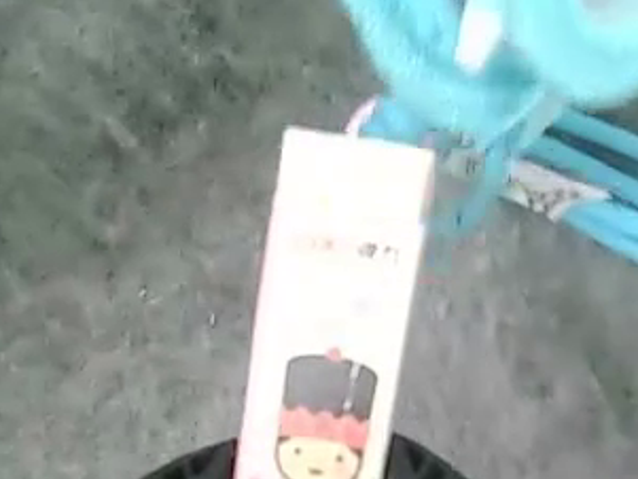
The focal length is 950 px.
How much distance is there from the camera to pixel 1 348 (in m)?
0.23

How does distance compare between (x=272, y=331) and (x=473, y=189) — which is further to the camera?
(x=473, y=189)

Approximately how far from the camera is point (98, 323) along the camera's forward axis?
9.02 inches

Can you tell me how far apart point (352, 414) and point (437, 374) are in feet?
0.39

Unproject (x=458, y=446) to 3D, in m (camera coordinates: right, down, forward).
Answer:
(0.035, 0.052, 0.235)

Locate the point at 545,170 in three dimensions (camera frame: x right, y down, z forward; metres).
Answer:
(0.054, -0.016, 0.226)

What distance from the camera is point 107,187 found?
0.23 metres

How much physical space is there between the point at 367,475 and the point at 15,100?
143 mm

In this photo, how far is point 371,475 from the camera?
11.7 centimetres

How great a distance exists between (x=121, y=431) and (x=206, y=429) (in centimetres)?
2.0

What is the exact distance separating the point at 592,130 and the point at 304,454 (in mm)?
138

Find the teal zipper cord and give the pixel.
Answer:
(626, 191)

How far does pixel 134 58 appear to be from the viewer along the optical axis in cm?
22.3

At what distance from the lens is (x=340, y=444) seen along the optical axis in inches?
4.60

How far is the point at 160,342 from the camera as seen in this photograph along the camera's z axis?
0.755ft

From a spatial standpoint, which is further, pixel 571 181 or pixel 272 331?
pixel 571 181

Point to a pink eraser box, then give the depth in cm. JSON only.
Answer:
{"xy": [319, 424], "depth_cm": 11.7}

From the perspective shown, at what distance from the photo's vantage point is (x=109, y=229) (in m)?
0.23
